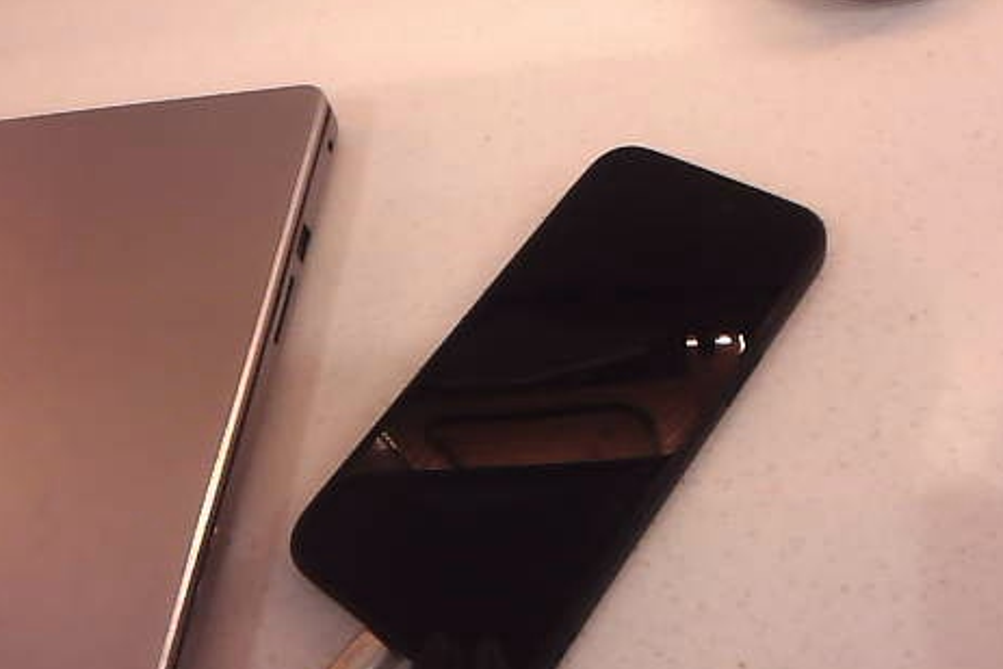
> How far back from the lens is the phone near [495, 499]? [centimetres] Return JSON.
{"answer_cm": 25.5}
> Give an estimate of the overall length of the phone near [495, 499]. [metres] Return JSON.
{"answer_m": 0.163}
